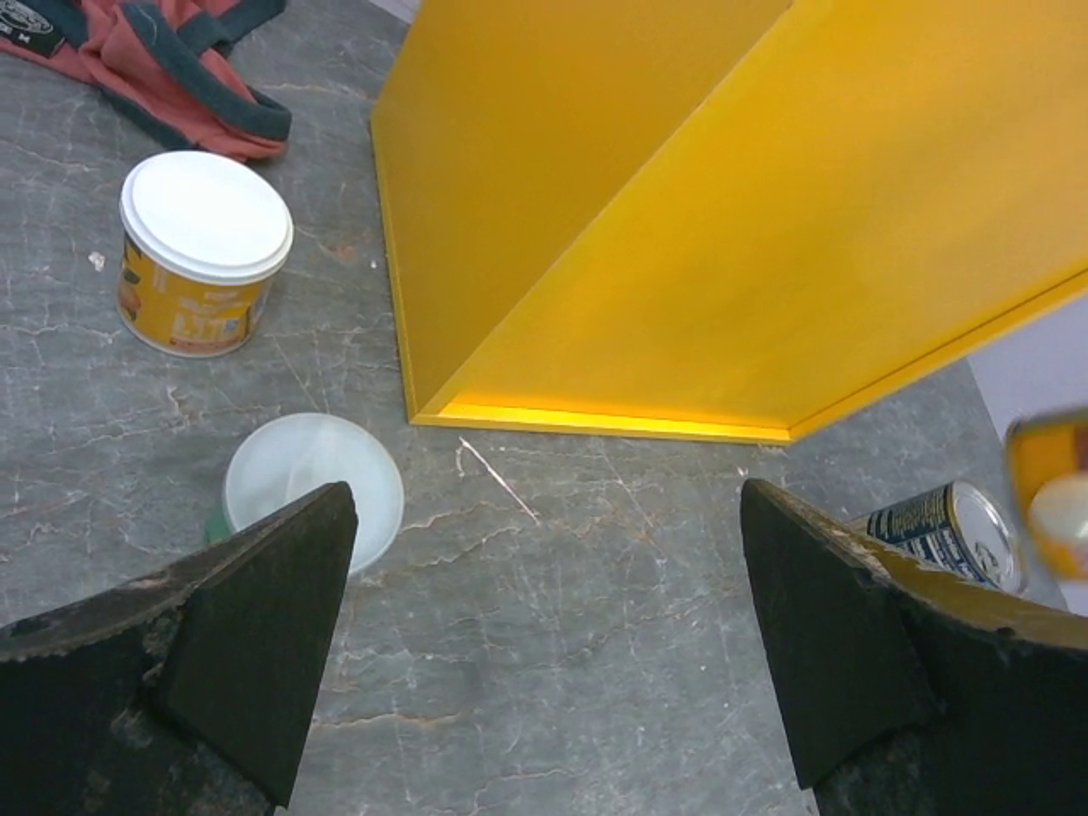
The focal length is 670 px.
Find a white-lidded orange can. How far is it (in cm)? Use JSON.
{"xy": [209, 230], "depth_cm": 27.5}
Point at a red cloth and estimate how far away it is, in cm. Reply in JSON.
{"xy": [119, 60], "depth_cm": 33.1}
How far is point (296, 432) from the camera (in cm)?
25.9
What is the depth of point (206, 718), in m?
0.09
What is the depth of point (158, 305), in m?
0.29
